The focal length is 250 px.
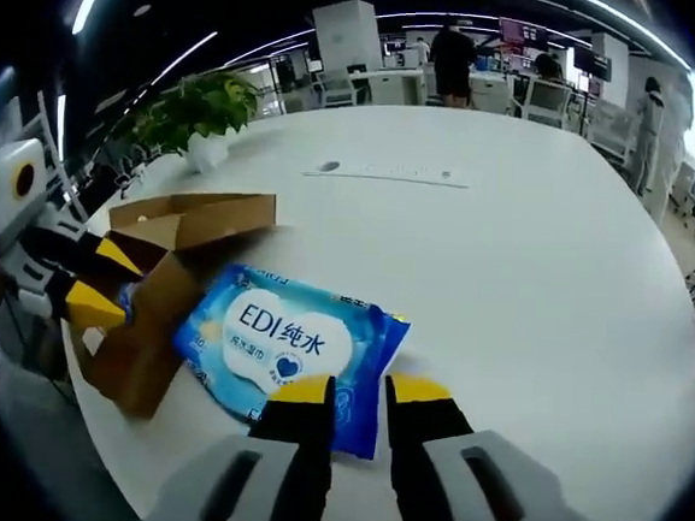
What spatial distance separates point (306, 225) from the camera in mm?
330

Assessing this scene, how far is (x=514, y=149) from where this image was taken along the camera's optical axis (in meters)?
0.427

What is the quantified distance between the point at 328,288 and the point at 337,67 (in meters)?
5.659

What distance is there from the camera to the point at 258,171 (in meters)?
0.520

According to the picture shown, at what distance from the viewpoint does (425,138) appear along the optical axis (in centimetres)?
50.3

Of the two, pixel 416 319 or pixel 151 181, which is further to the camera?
pixel 151 181

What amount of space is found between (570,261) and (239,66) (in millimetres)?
7050

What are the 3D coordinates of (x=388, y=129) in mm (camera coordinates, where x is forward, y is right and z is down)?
(585, 102, -339)

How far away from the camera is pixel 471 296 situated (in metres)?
0.210

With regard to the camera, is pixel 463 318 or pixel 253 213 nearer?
pixel 463 318

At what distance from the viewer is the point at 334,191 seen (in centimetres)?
38.1

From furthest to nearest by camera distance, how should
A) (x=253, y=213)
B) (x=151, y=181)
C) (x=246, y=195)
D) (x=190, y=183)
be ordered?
(x=151, y=181) > (x=190, y=183) > (x=246, y=195) > (x=253, y=213)

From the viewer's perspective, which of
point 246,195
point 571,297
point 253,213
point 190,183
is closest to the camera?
point 571,297

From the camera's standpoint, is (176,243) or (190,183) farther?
(190,183)

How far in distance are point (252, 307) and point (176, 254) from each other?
0.302 ft

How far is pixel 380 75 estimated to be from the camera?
2.383 m

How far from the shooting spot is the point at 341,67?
416.5 cm

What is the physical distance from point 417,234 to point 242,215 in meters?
0.199

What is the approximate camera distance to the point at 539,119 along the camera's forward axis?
61.20 inches

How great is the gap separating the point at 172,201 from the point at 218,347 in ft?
1.324

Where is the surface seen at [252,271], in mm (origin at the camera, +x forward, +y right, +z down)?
(217, -86, 9)

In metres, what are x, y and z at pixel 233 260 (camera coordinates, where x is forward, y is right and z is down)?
(0.306, -0.149, 0.000)

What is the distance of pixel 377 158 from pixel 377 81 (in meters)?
2.779
